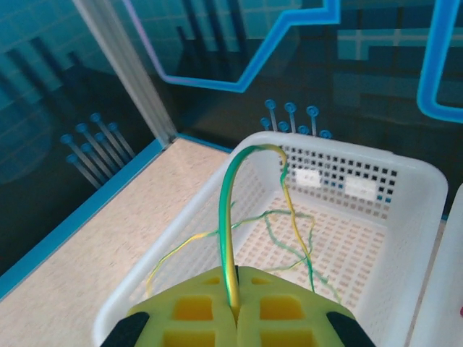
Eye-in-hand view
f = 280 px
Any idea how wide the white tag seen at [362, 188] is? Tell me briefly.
Best guess: 3.8 centimetres.
